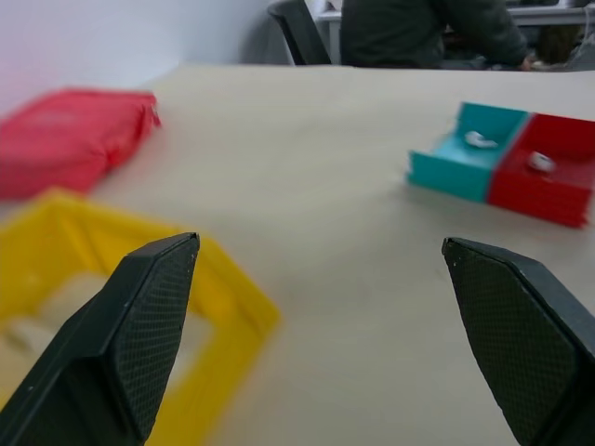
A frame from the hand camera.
**Question:** Find the depth of the spot at 496,173. Measure in cm.
**Answer:** 32.3 cm

**Question:** The spot at 448,255 or the spot at 551,316: which one is farther away from the camera?
**Answer:** the spot at 448,255

**Question:** i need the depth for the spot at 416,180
Measure in cm.
**Answer:** 37.9 cm

**Question:** What margin of depth does the spot at 493,175 have over the spot at 31,314? Measure in cm.
**Answer:** 4.5 cm

